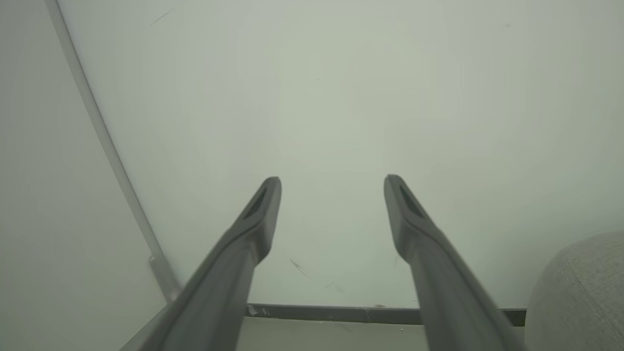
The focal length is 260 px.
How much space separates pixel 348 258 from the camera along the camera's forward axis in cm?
63.7

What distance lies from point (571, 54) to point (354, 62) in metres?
0.328

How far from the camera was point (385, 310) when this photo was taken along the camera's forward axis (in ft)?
2.143

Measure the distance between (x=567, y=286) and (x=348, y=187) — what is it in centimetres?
38.2

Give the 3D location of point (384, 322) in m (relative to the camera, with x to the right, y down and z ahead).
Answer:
(0.194, 0.390, 0.661)

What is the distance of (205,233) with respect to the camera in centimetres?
77.1

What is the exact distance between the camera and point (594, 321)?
21.9cm

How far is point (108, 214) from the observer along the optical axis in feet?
2.442

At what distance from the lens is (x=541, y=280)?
1.063ft

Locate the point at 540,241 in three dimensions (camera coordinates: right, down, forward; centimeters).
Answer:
(44.3, 12.7, 47.8)

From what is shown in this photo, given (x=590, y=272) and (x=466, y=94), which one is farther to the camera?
(x=466, y=94)

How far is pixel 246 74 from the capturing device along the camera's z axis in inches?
22.46

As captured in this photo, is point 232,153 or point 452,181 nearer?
point 452,181

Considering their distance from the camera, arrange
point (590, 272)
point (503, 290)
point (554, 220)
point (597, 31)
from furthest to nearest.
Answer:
point (503, 290), point (554, 220), point (597, 31), point (590, 272)

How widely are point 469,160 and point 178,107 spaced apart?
2.145 ft

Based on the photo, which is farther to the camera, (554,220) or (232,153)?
(232,153)

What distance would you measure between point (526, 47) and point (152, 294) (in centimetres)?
108.0

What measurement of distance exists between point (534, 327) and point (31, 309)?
3.088 ft

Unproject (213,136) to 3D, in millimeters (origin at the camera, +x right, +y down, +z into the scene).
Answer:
(-236, -93, 652)

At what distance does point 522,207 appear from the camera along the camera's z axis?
46.9 centimetres

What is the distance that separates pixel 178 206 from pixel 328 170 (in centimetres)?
47.7

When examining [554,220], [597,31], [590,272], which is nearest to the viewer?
[590,272]

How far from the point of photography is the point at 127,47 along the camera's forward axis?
2.137 feet
